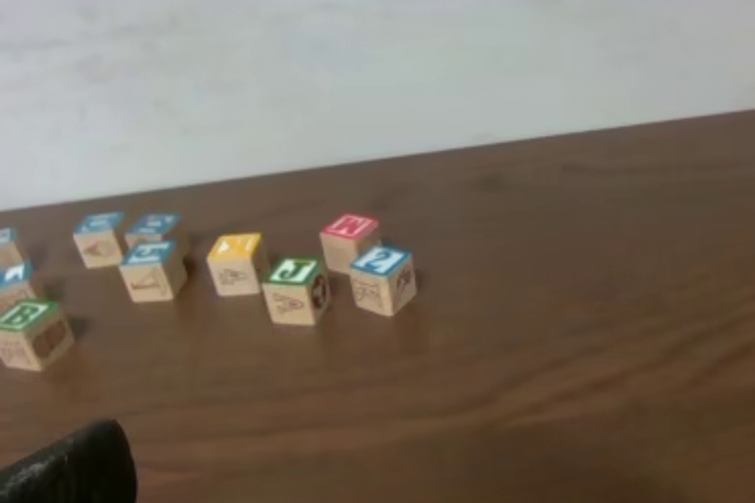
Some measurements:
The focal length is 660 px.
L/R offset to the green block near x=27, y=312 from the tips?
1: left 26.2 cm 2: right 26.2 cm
1
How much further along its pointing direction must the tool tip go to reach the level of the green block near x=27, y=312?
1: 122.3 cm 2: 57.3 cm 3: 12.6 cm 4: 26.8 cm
4
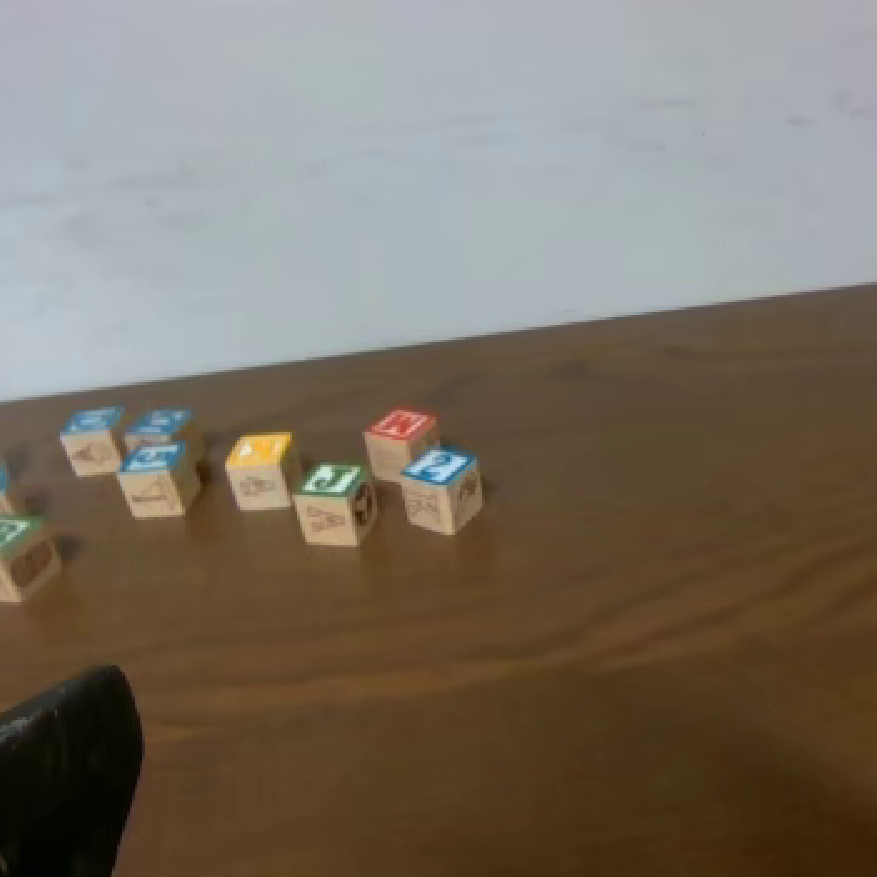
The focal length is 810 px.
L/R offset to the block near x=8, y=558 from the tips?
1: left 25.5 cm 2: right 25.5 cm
1
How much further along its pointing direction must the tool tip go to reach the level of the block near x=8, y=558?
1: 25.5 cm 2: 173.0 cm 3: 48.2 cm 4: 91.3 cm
1
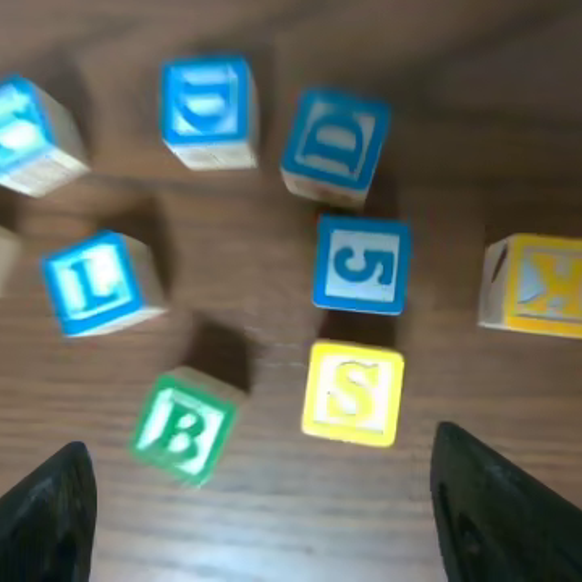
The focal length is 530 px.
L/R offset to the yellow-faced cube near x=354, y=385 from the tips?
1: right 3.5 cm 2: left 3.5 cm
1
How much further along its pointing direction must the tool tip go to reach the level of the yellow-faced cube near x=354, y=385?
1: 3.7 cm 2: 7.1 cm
2
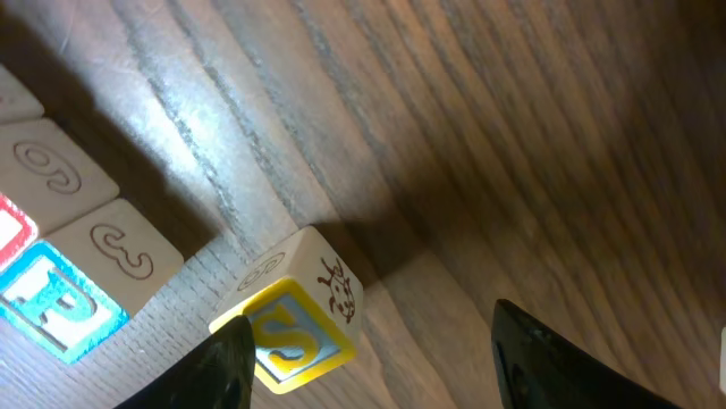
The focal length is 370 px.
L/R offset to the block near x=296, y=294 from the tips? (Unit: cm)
left 1.6 cm
